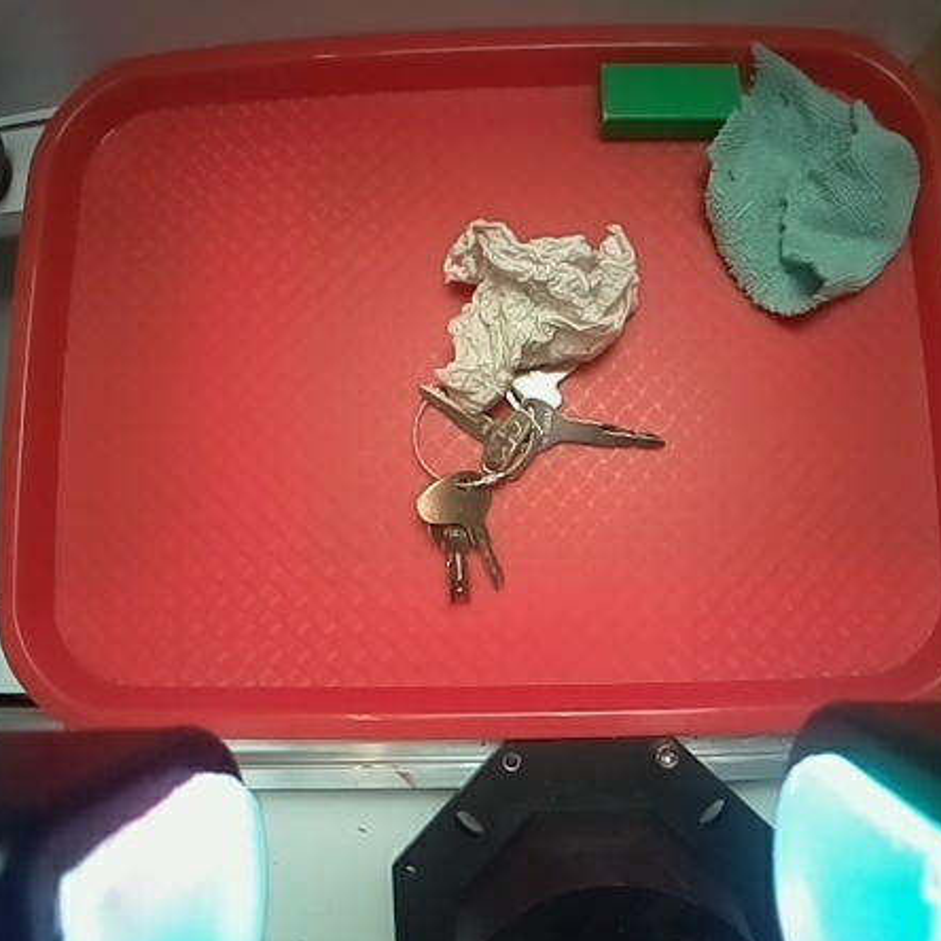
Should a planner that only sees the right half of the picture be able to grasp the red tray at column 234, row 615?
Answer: no
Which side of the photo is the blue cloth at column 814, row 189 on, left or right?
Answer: right
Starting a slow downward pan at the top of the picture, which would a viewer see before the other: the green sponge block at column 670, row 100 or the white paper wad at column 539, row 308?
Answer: the green sponge block
